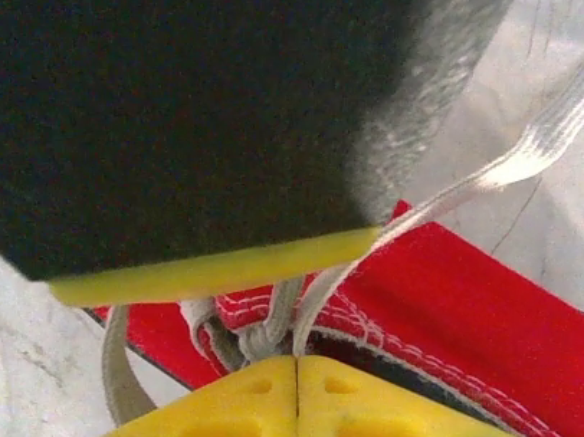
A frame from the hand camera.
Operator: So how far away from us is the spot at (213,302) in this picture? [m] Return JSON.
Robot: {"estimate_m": 0.11}
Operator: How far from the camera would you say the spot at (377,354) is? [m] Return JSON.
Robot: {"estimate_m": 0.11}
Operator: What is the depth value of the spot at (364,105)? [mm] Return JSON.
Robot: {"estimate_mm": 48}
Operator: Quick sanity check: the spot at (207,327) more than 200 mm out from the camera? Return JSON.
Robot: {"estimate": false}
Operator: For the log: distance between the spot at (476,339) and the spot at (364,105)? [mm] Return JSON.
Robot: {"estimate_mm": 78}
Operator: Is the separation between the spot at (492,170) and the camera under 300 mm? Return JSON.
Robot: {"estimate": true}
